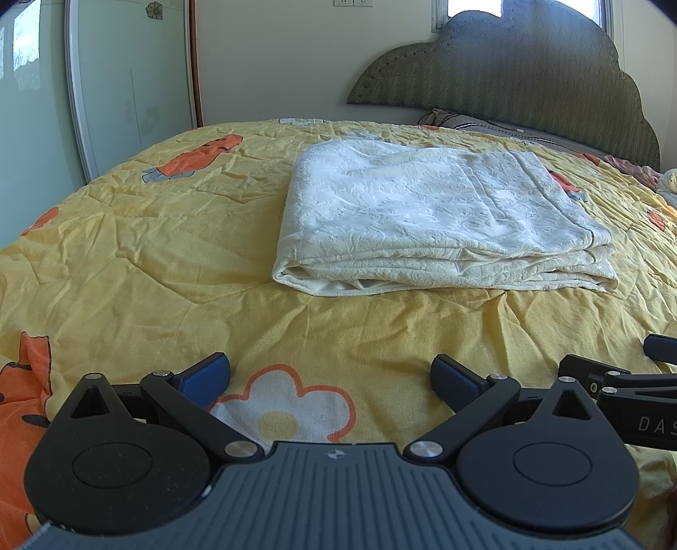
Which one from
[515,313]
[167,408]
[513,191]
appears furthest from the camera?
[513,191]

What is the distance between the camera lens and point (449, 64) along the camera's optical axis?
1.088 meters

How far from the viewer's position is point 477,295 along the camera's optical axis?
18.7 centimetres

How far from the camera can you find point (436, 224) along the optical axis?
19.7 centimetres

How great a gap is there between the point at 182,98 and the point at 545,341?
155.6 centimetres

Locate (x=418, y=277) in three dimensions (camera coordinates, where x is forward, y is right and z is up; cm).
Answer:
(17.7, 4.8, 0.3)

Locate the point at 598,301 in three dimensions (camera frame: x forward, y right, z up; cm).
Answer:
(18.4, 20.9, -1.4)

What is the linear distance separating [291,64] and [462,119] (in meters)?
0.788

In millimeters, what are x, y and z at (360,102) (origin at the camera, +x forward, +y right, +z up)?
(1253, 116, 815)

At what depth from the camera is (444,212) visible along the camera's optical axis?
227mm

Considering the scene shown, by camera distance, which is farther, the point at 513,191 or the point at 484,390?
the point at 513,191

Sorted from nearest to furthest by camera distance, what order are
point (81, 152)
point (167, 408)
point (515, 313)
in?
point (167, 408), point (515, 313), point (81, 152)

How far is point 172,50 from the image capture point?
94.5 centimetres

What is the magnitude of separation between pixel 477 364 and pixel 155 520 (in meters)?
0.150

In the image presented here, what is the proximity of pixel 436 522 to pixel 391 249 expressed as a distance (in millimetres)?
141

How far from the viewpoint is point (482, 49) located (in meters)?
1.015

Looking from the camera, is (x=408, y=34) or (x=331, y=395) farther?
(x=408, y=34)

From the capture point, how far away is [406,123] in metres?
1.308

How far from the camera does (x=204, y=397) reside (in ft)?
0.361

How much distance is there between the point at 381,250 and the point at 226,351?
97 mm

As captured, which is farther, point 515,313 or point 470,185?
point 470,185

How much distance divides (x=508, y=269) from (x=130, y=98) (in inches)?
47.42

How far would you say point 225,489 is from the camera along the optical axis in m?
0.048
